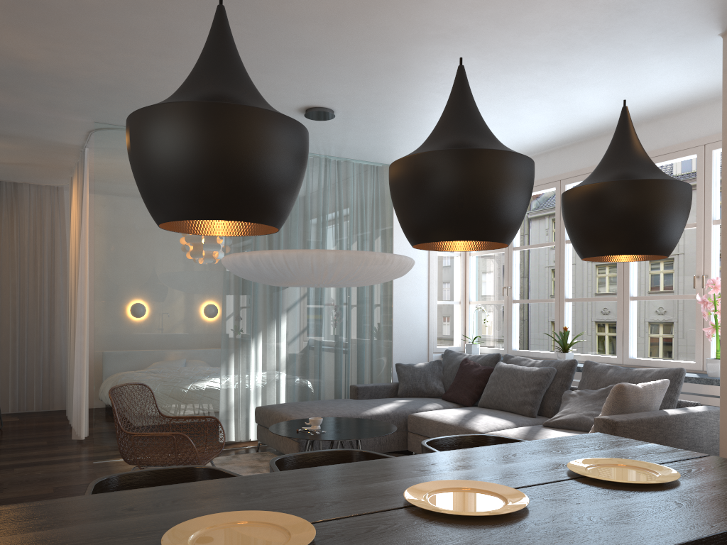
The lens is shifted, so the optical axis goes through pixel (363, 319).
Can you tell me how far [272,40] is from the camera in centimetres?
359

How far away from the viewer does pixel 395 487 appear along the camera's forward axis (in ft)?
6.41

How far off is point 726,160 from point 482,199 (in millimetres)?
2580

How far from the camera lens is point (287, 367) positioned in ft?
19.6

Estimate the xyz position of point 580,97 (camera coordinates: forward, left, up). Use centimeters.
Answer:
(450, -155, 159)

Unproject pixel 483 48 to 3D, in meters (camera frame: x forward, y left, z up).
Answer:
(3.69, -0.70, 1.59)

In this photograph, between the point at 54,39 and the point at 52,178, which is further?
the point at 52,178

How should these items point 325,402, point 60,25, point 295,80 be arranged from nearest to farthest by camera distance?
point 60,25 < point 295,80 < point 325,402

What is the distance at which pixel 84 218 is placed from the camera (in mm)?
5876

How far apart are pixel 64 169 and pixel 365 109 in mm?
3822

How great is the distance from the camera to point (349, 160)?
6264mm

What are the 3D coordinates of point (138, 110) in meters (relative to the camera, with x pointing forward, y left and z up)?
(1.30, 0.47, 0.43)

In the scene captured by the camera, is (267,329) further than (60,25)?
Yes

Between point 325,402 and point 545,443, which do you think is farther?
point 325,402

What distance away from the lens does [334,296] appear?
620 cm

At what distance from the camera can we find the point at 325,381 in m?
6.15

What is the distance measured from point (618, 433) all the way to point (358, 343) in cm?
325

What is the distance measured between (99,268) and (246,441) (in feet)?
6.50

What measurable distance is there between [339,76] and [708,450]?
331 cm

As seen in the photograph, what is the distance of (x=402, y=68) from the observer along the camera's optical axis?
13.1 ft

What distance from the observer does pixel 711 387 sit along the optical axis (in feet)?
13.7

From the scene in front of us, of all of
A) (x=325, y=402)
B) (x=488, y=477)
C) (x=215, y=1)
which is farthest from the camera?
(x=325, y=402)

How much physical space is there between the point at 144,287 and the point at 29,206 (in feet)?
10.7
